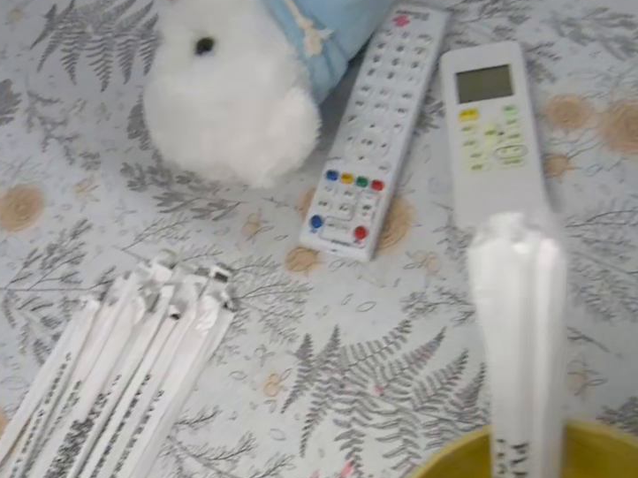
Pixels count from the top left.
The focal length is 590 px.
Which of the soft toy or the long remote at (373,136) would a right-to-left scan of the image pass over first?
the long remote
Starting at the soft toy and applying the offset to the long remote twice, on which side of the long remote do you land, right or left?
right
